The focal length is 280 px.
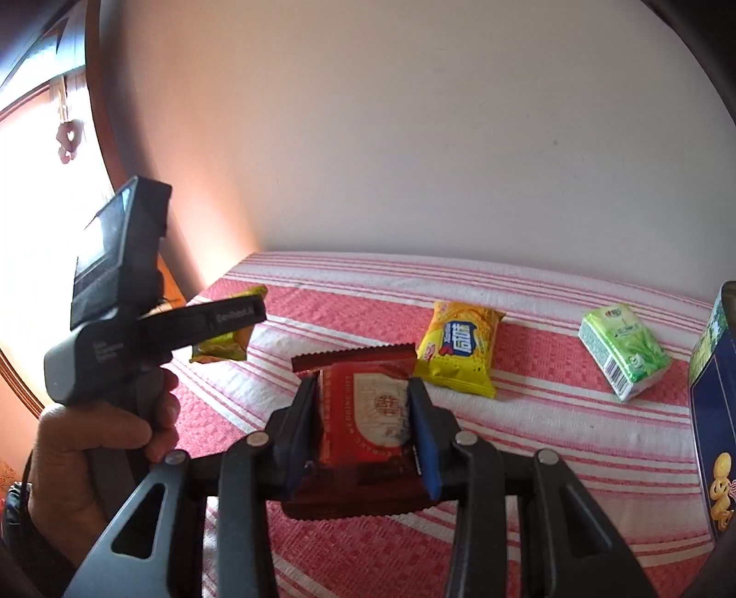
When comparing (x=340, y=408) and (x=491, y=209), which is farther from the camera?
(x=491, y=209)

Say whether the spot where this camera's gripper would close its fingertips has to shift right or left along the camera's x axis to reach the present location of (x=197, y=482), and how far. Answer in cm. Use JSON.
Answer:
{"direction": "left", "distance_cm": 4.7}

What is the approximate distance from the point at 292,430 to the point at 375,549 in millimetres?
93

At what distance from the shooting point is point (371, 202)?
34.4cm

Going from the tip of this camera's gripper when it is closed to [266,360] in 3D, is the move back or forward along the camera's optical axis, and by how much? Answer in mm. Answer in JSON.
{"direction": "forward", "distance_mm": 112}

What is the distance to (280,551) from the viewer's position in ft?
0.361

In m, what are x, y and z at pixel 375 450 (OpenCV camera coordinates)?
(0.005, 0.043, 0.082)

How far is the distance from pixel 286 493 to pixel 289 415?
0.094 ft

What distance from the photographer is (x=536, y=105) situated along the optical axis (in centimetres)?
17.2

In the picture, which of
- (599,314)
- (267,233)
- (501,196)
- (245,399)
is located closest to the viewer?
(599,314)

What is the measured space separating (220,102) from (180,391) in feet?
1.445

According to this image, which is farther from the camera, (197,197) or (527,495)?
(197,197)

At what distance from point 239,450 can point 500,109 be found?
318 millimetres

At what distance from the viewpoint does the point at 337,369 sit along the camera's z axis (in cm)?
11.1

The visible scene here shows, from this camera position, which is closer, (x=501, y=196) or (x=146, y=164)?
(x=501, y=196)

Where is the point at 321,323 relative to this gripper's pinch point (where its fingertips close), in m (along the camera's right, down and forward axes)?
(-0.038, -0.028, 0.138)

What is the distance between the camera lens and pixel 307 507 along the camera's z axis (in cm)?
7.3

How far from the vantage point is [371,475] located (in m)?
0.078

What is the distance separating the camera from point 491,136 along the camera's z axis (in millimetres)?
219

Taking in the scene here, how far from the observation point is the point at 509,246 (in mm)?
286

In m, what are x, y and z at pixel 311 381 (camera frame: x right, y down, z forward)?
(-0.019, 0.027, 0.109)

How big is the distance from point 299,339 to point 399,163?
0.734 feet

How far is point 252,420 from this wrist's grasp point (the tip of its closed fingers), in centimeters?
11.0

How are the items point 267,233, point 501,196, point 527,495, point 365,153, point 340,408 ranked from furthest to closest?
point 267,233 > point 365,153 > point 501,196 > point 340,408 > point 527,495

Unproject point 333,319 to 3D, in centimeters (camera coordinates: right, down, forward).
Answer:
(-2.6, 0.5, 26.7)

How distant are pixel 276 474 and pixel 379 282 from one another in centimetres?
25.4

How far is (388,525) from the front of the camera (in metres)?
0.116
